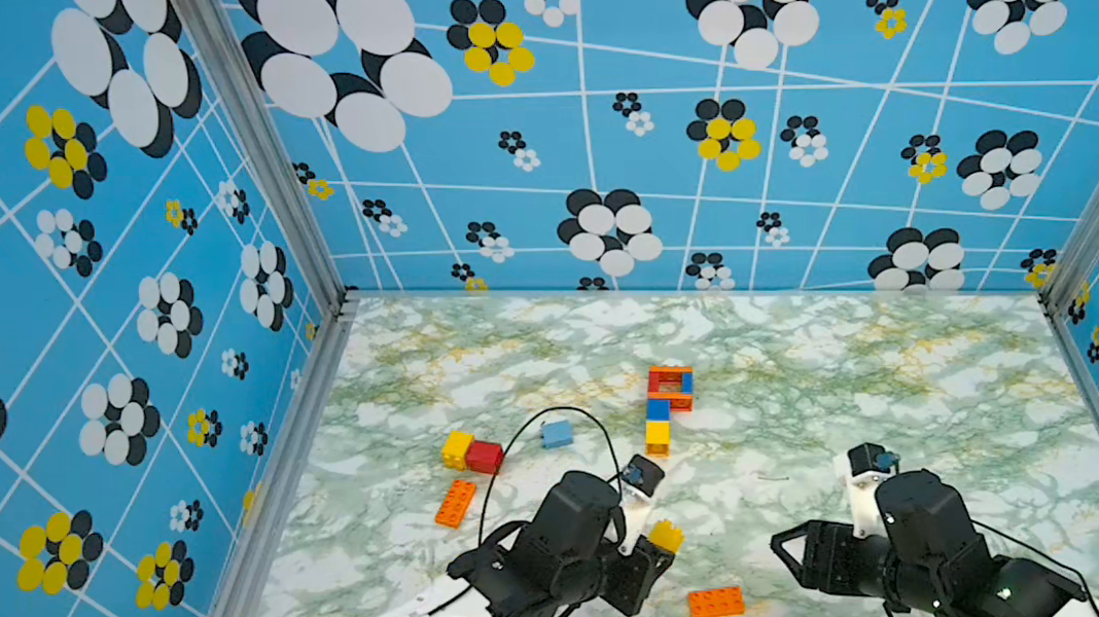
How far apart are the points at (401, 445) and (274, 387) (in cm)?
24.2
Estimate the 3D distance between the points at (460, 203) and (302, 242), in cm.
25.1
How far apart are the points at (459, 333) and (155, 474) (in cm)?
45.7
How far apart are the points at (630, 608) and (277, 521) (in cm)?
53.9
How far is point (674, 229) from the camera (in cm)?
117.9
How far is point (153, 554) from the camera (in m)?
0.838
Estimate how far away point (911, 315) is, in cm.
119.8
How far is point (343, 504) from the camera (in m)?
0.996
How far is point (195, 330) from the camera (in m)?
0.913
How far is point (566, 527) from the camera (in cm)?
63.9
